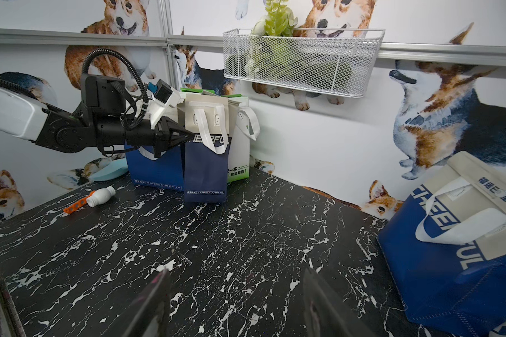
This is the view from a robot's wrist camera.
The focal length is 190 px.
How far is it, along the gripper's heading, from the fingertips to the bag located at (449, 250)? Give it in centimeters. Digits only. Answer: 16.8
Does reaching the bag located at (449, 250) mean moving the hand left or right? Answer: right
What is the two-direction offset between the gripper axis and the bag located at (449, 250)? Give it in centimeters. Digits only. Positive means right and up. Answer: [35.4, -16.6]
